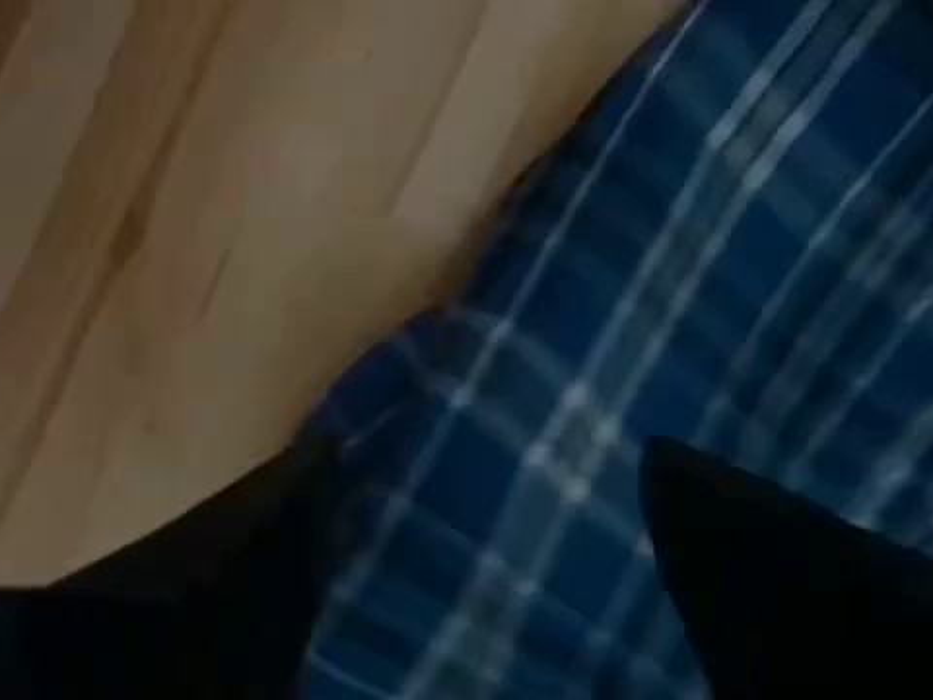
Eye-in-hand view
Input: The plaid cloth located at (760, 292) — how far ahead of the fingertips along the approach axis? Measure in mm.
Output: 96 millimetres
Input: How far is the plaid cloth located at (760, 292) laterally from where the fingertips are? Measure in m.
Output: right 0.090 metres
